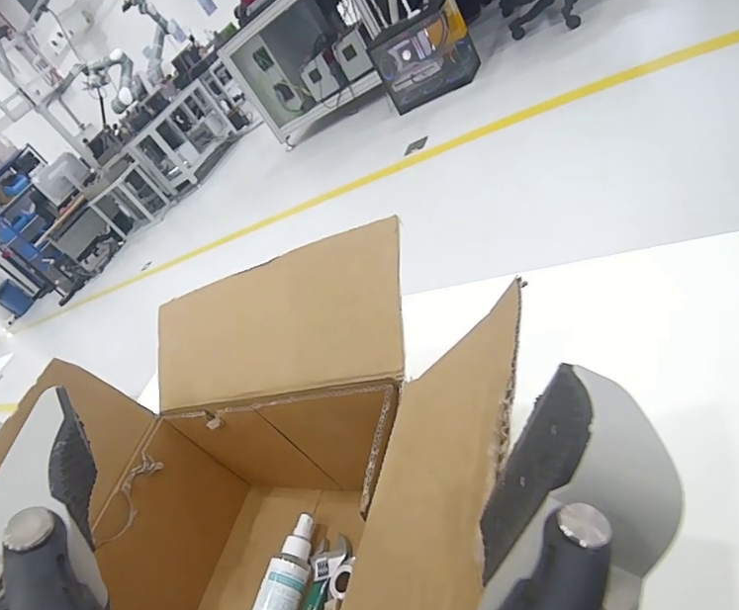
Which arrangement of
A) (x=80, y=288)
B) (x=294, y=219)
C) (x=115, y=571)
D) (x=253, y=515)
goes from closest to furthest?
(x=115, y=571) < (x=253, y=515) < (x=294, y=219) < (x=80, y=288)

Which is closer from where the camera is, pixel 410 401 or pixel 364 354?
pixel 410 401

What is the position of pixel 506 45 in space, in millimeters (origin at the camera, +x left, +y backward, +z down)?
(-723, -2800, -1392)

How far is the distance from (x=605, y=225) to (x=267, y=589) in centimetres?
139.2

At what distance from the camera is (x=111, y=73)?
511.7 cm

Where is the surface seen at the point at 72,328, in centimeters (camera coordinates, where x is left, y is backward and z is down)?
(272.9, -406.1, 19.3)

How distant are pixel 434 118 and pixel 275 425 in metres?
2.54

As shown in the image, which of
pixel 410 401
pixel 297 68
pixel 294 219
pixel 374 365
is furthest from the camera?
pixel 297 68

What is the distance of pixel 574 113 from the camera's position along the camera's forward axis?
6.467 ft

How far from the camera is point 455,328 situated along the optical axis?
566mm

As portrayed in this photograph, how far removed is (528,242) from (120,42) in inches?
267.00

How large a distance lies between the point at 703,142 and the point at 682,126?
132mm

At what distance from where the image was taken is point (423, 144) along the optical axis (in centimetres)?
251.8

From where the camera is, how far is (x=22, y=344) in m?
4.75

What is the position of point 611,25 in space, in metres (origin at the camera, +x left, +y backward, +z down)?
(-1.061, -2.308, -1.231)

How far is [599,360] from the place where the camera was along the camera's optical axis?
43.7cm

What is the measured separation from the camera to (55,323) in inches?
179.08

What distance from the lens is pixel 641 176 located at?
4.991 ft

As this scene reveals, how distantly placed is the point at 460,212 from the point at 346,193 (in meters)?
0.91

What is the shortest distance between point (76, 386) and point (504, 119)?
7.203ft

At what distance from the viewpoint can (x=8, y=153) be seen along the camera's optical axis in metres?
5.46

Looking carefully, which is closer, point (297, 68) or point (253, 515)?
point (253, 515)
